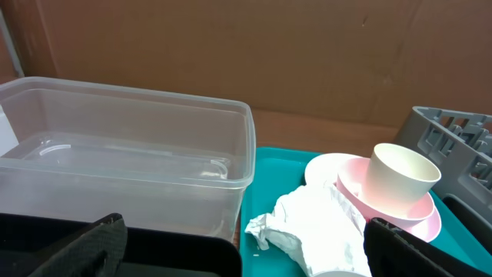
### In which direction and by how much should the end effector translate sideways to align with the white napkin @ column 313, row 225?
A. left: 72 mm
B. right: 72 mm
B

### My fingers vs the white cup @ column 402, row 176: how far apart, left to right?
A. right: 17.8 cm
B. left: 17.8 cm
A

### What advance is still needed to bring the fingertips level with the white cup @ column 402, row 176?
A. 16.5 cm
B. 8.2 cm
A

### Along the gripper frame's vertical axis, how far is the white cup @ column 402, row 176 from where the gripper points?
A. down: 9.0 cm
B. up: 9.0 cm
A

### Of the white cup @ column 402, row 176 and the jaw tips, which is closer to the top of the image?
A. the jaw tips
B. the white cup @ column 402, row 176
B

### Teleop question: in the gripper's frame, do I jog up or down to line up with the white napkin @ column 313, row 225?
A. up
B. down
B

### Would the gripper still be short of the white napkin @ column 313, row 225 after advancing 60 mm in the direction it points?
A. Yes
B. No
A

